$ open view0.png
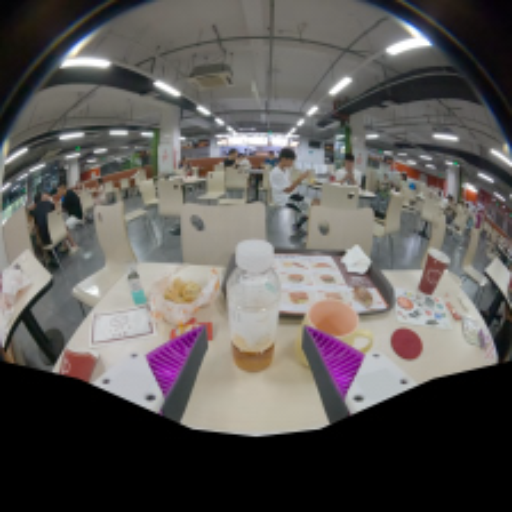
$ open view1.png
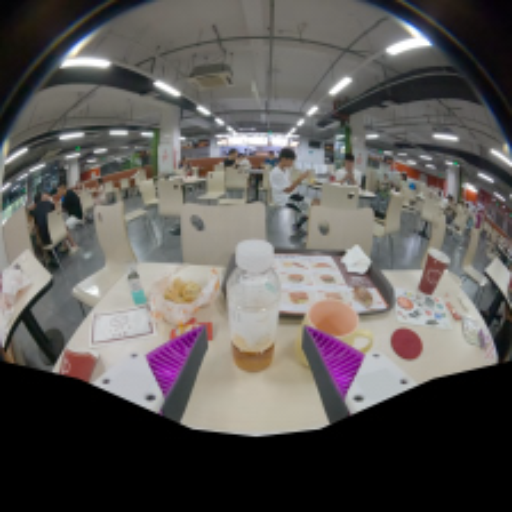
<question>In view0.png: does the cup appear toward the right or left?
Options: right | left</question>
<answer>right</answer>
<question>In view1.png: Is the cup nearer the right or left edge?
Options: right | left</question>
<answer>right</answer>
